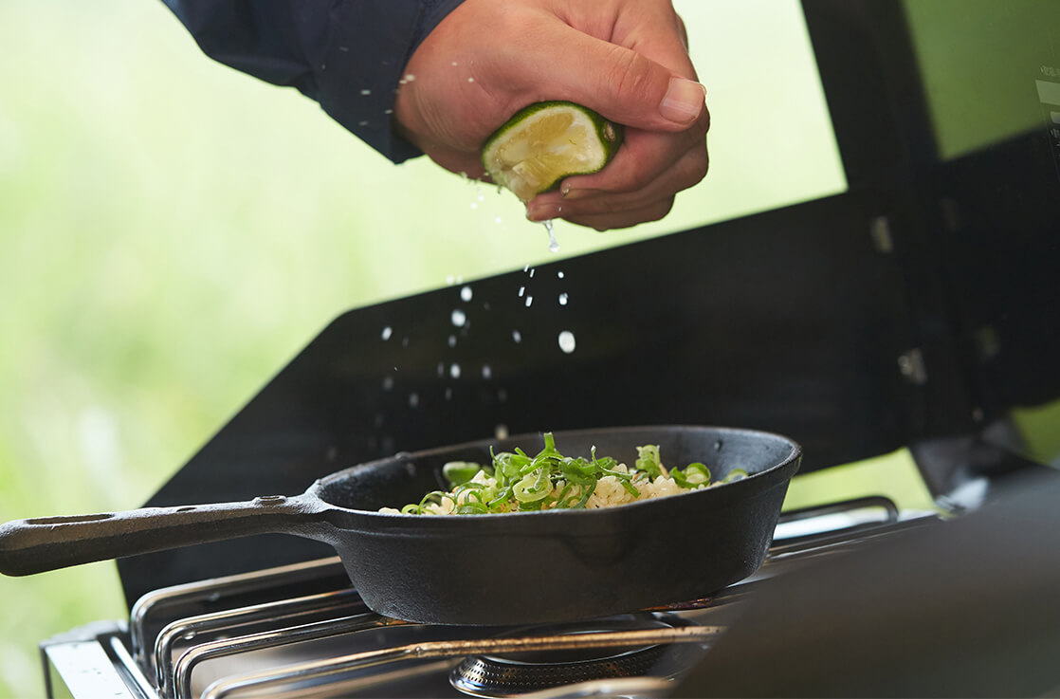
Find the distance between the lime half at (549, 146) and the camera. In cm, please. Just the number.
57.1

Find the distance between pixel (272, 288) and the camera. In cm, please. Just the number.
69.6

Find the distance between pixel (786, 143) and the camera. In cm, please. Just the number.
69.9

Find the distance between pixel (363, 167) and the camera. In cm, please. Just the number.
67.1

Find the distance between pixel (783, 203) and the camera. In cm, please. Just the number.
68.9

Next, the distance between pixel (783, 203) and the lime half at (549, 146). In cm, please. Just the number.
15.6

